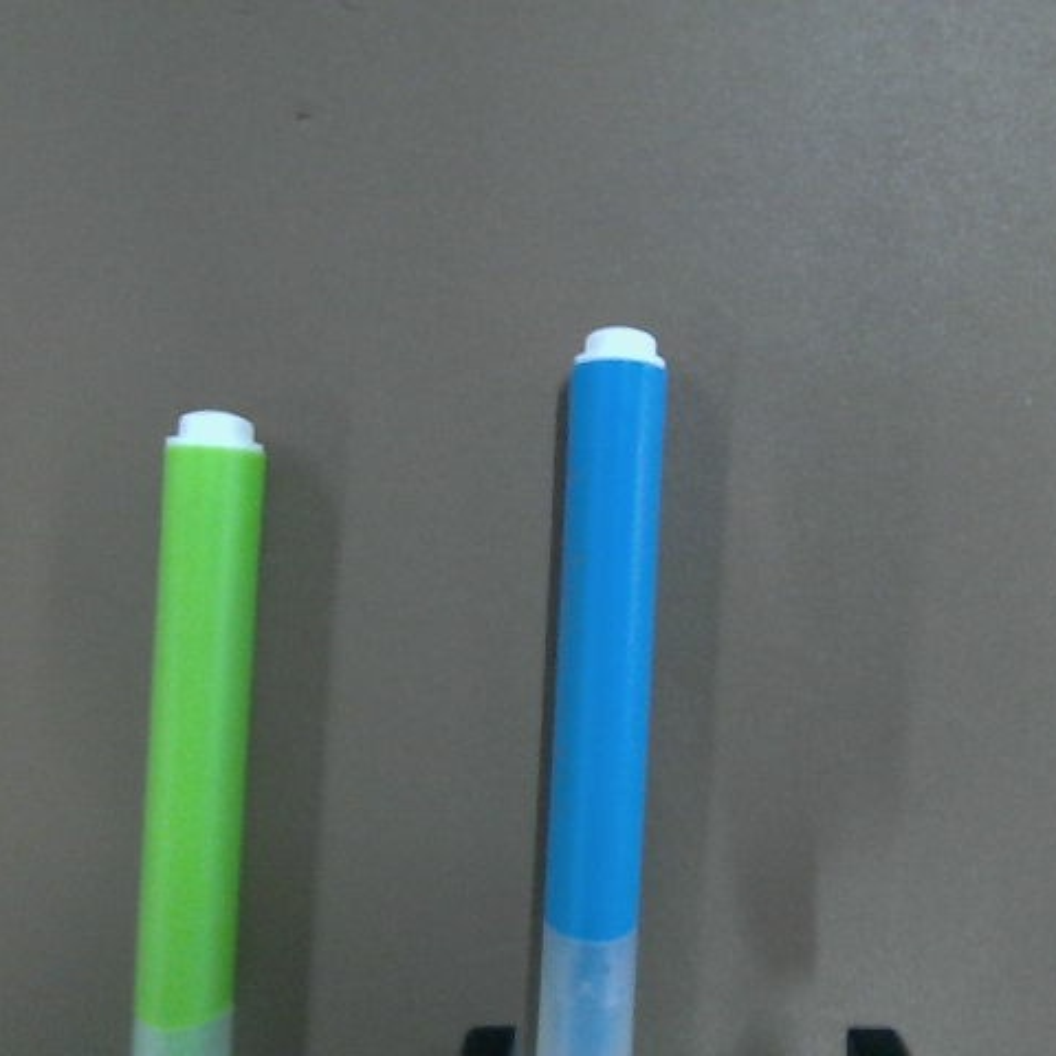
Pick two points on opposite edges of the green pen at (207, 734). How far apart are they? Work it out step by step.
Actual size ≈ 1.5 cm
Edges: (151, 732), (247, 737)
Size in pixels = √((247 - 151)² + (737 - 732)²) = 96 px
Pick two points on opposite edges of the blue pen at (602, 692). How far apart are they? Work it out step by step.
Actual size ≈ 1.5 cm
Edges: (556, 690), (650, 695)
Size in pixels = √((650 - 556)² + (695 - 690)²) = 94 px
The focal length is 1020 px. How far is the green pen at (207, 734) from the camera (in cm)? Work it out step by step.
Depth = focal length × actual size / size in pixels = 1020 × 1.5 / 96 = 15.9 cm
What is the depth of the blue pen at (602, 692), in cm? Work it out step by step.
Depth = focal length × actual size / size in pixels = 1020 × 1.5 / 94 = 16.3 cm
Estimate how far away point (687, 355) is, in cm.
17.7
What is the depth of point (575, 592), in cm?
16.5
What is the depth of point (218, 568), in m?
0.162
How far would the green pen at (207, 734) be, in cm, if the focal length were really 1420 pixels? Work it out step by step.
Depth = focal length × actual size / size in pixels = 1420 × 1.5 / 96 = 22.2 cm
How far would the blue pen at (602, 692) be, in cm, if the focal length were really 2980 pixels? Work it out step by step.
Depth = focal length × actual size / size in pixels = 2980 × 1.5 / 94 = 47.6 cm
